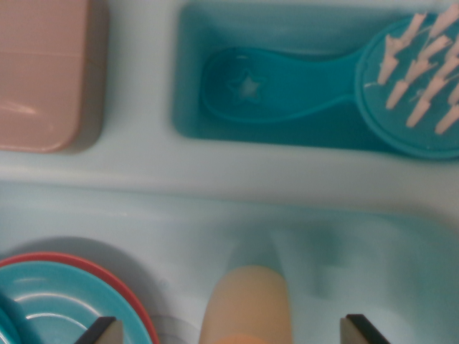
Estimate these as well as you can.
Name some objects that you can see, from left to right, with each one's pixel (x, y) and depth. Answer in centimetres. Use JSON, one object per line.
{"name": "blue toy plate", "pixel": [46, 302], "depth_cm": 18.0}
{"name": "red plate", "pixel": [86, 265], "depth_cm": 18.2}
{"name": "teal toy hairbrush", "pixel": [404, 84], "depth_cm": 11.1}

